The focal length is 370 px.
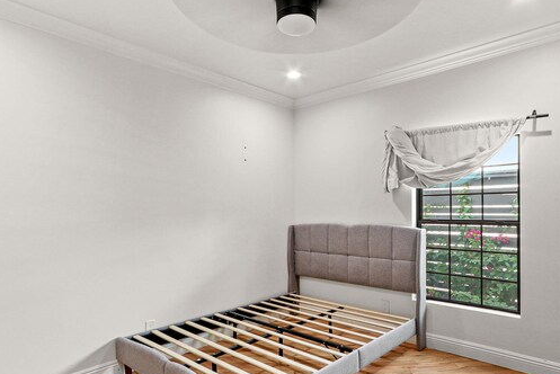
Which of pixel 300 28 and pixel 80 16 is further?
pixel 80 16

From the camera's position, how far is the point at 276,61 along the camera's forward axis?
3.35 metres

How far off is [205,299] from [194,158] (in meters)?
1.33

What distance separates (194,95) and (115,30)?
85 centimetres

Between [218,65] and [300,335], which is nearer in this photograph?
[300,335]

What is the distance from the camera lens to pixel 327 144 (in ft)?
13.6

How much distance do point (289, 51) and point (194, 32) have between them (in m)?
1.11

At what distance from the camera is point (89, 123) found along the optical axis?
2.80m

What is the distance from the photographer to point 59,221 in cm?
260

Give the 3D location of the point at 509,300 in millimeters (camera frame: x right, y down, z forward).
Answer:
(2453, 1209, 3746)

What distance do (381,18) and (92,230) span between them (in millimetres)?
2398

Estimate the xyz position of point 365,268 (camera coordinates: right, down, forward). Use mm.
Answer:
(854, 816, 3563)

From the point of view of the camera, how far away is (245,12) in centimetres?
175

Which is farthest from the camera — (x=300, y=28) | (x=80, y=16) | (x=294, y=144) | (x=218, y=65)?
(x=294, y=144)

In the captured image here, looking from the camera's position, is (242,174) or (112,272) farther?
(242,174)

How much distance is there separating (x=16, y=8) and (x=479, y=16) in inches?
120

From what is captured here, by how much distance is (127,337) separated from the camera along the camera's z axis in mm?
2869

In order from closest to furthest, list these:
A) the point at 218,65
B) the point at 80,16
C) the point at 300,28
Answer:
the point at 300,28 → the point at 80,16 → the point at 218,65

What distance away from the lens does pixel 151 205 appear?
10.2 ft

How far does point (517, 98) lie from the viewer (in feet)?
9.32

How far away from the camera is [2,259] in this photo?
236 cm

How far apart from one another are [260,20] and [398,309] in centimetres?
285

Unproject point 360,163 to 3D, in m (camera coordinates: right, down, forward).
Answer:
(0.85, -0.24, 3.84)
